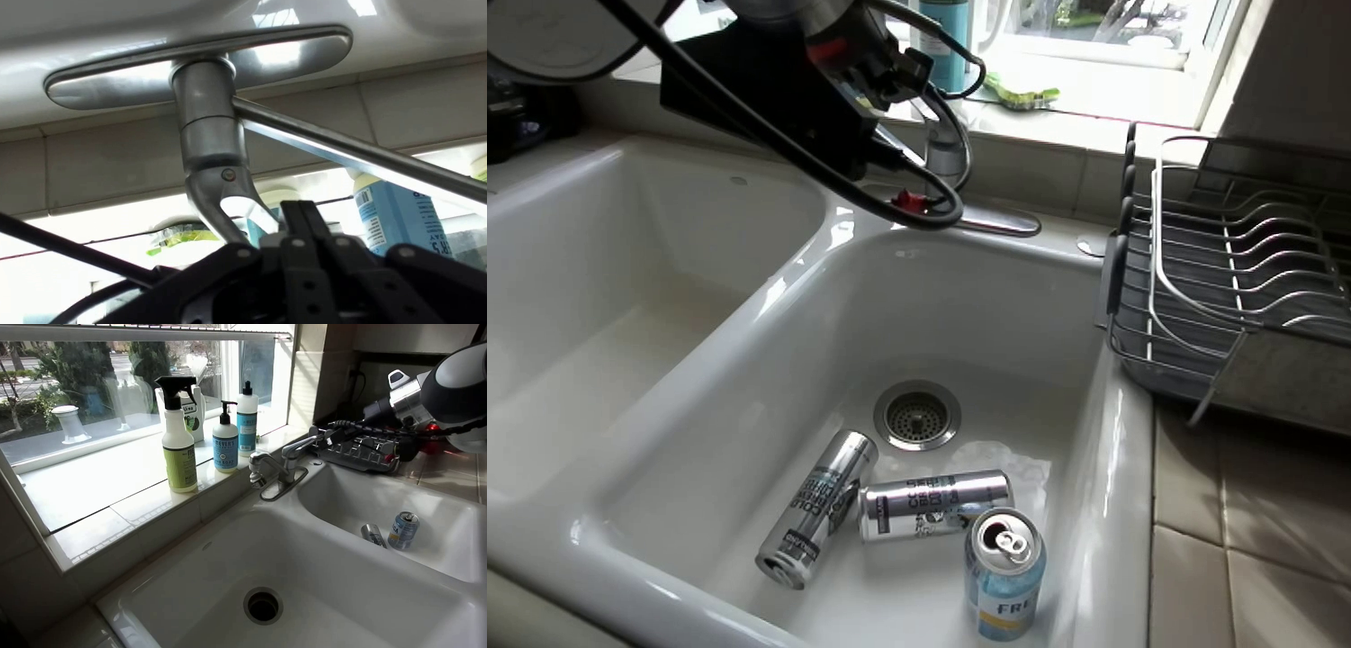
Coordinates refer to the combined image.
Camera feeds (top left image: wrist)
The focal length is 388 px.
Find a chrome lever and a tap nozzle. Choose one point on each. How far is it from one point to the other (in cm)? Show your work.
Chrome lever: at (205, 189), depth ≈ 25.8 cm
Tap nozzle: at (390, 162), depth ≈ 25.0 cm
Offset across the image ≈ 12.1 cm
Depth offset = 25.8 − 25.0 = 0.8 cm
Distance = √(offset across the image² + depth offset²) = √(12.1² + 0.8²) = 12.1 cm
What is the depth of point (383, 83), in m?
0.37
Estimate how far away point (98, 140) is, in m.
0.36
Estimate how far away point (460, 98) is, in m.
0.37
